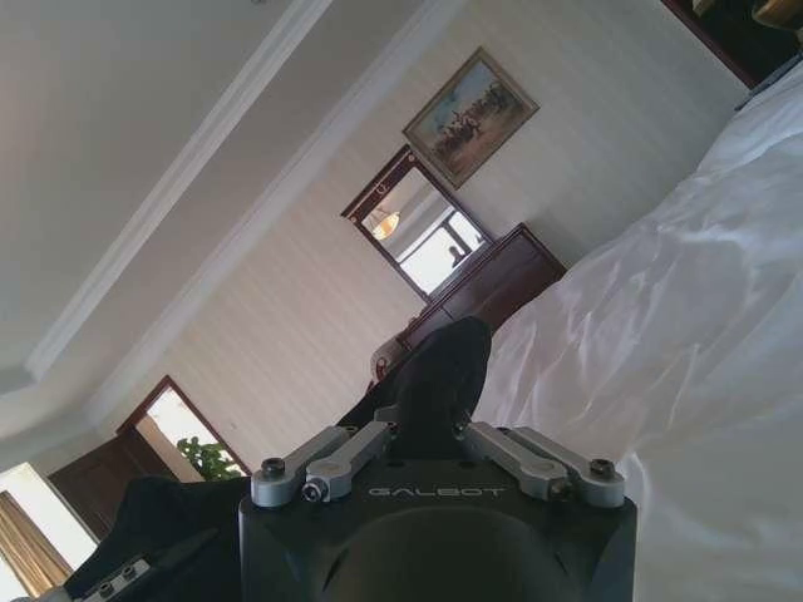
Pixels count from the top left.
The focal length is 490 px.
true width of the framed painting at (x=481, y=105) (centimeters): 80
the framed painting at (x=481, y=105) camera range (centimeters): 348
